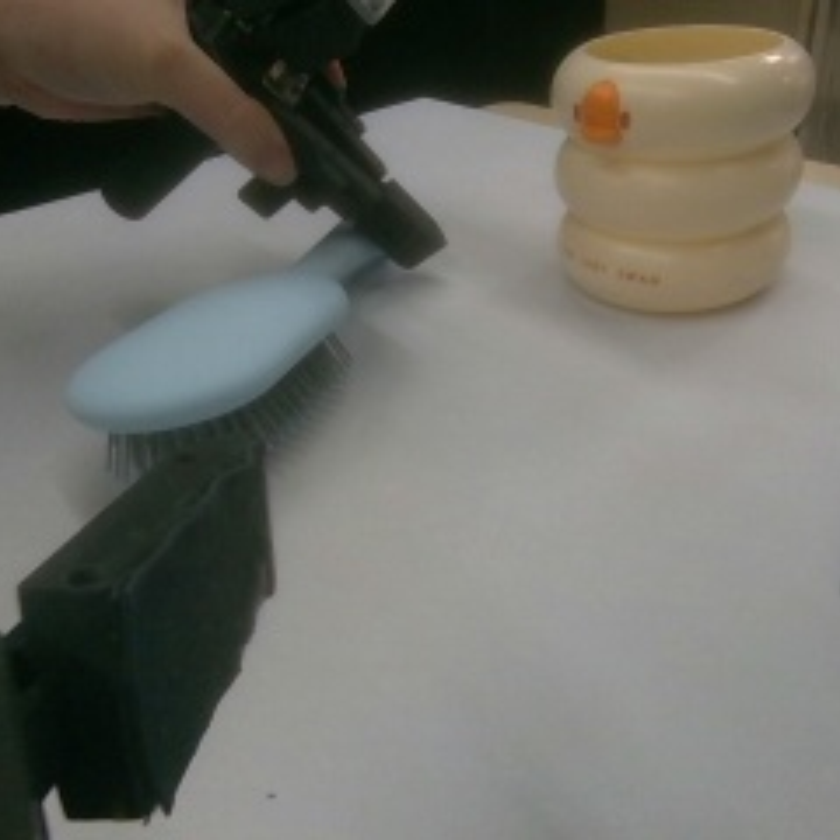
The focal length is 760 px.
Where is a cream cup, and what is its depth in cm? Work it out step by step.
Position in the image: (684, 176)
Opposite edges: (558, 169), (803, 169)
Size in the image = 803 - 558 = 245 px
Actual size ≈ 9.8 cm
Depth = focal length * actual size / size in the image = 760 * 9.8 / 245 = 30.4 cm
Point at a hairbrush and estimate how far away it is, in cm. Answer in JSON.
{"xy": [211, 344], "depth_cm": 24.6}
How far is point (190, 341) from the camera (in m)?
0.249
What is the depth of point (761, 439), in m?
0.255
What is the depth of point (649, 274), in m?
0.309
